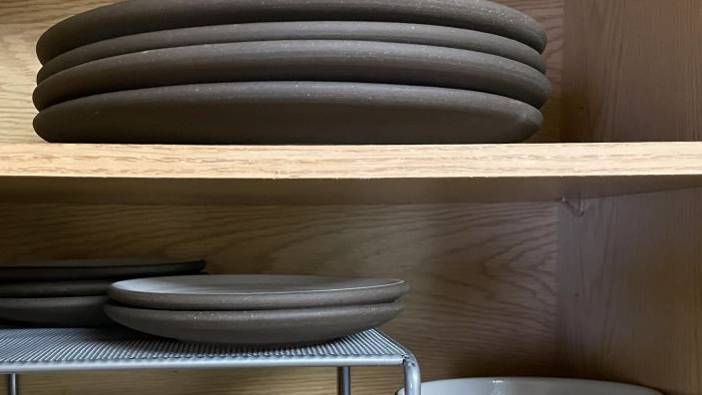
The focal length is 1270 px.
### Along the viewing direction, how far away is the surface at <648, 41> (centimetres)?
79.5

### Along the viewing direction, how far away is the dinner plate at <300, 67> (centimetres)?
65.8

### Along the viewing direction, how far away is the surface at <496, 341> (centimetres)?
97.0

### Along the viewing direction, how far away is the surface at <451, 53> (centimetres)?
66.2

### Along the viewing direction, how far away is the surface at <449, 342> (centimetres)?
96.7

